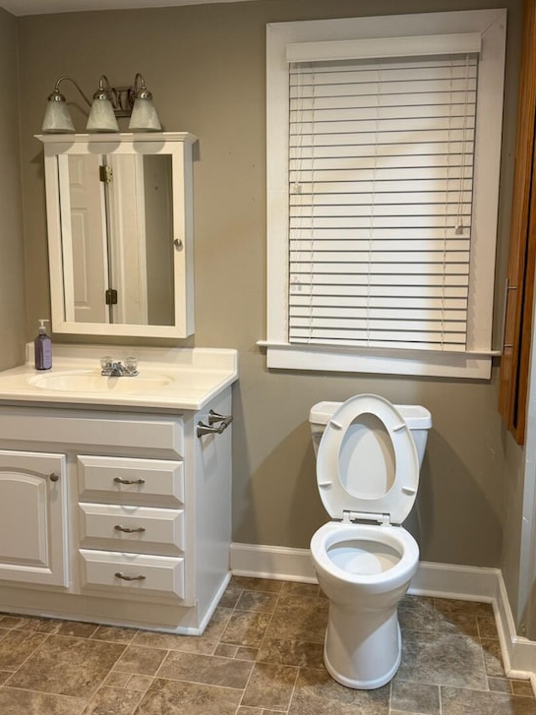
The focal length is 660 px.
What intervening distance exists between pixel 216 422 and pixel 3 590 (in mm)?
1034

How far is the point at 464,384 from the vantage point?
8.44 ft

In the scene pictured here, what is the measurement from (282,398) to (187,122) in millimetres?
1184

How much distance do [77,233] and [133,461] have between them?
104 centimetres

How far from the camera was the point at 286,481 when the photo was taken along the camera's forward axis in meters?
2.77

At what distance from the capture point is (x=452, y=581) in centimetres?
268

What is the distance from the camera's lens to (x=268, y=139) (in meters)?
2.57

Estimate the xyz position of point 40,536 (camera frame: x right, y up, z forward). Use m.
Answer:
(-0.82, -0.65, 2.39)

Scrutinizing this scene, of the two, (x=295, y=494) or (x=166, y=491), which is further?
(x=295, y=494)

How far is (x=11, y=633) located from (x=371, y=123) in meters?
2.31

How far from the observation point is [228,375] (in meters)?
2.69

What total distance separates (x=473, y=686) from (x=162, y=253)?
6.27ft

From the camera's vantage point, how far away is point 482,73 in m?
2.37

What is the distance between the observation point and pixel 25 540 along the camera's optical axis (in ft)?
7.91

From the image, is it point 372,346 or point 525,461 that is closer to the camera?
point 525,461

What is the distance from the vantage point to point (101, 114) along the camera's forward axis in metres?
2.54

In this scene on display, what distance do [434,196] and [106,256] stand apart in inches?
52.5

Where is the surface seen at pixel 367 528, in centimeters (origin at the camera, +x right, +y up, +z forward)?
(35, -60, 233)

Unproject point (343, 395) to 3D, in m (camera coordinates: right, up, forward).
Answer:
(0.31, -0.15, 2.67)

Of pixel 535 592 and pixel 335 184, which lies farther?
pixel 335 184

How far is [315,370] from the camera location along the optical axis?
105 inches
